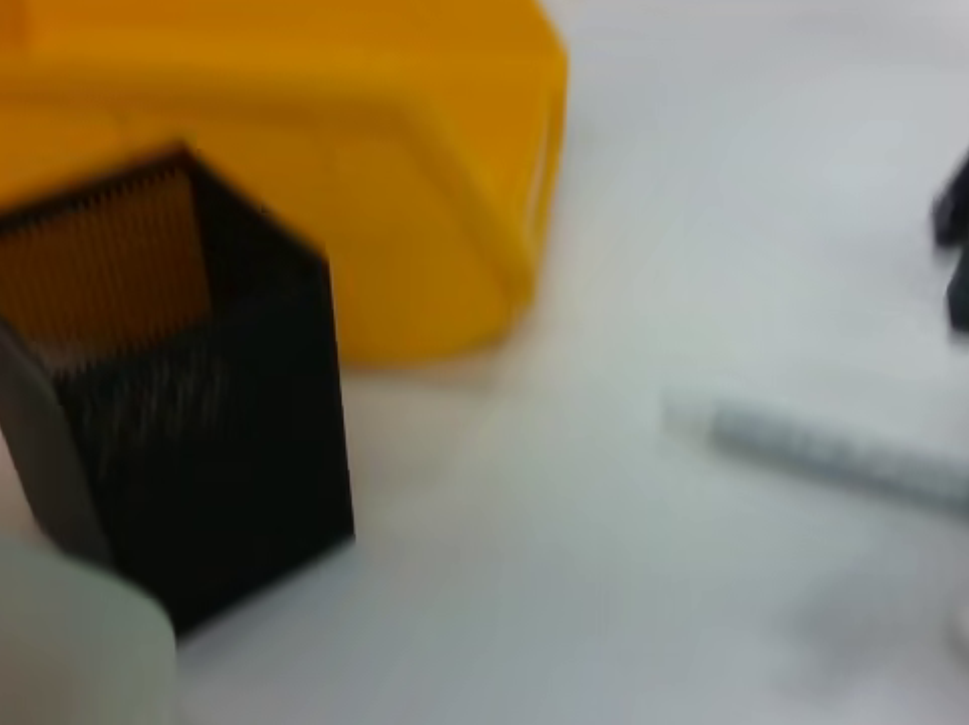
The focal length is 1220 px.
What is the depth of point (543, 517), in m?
0.37
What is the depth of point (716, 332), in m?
0.44
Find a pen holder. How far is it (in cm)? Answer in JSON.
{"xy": [165, 388], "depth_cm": 28.0}
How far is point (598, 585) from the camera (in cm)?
35.5
